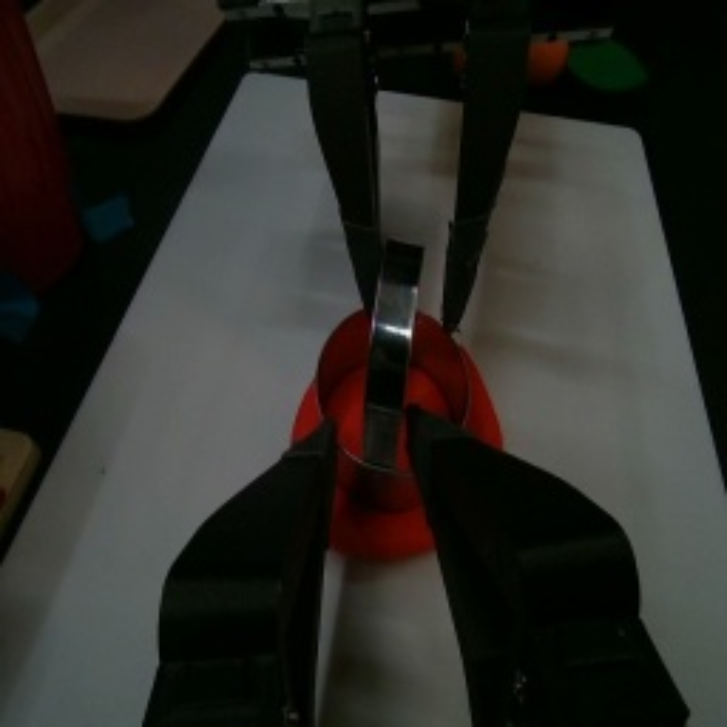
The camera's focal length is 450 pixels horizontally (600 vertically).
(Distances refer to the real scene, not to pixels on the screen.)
spatial distance the spot at pixel <305, 543> to the spot at pixel <566, 404>	0.138 m.
measured distance the spot at pixel <450, 592> to the spot at pixel <285, 384>	0.101 m.
the spot at pixel <566, 404> z distance from camera	0.187 m.
more distant of the spot at pixel <305, 543> / the spot at pixel <450, 592>	The spot at pixel <450, 592>.
the spot at pixel <535, 211> observed depth	0.238 m.
